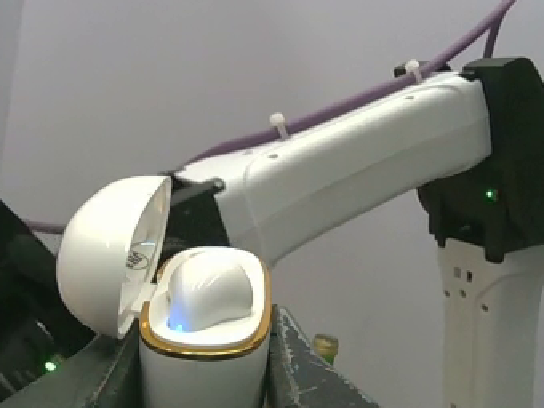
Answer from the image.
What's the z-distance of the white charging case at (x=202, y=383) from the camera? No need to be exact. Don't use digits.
Ninety-nine millimetres.

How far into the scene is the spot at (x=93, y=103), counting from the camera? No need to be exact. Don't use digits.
Nine hundred thirty-four millimetres.

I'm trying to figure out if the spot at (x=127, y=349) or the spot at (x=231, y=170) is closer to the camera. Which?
The spot at (x=127, y=349).

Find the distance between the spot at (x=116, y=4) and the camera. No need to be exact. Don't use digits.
Nine hundred twenty-one millimetres.

